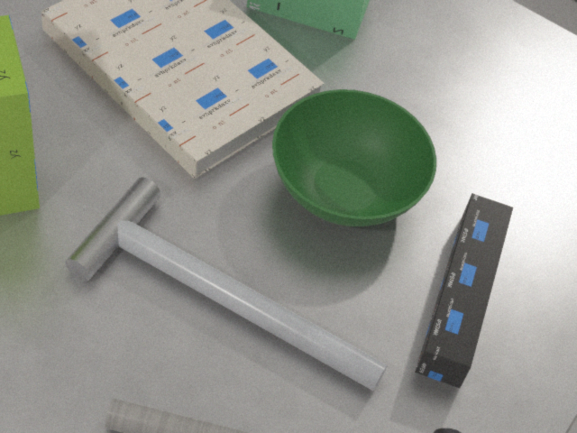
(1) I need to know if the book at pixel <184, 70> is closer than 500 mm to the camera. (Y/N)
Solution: N
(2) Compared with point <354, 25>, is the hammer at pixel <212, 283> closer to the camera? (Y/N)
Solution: Y
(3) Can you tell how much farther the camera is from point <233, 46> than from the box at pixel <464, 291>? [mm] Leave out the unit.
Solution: 158
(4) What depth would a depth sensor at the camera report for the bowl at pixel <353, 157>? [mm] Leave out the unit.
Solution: 1102
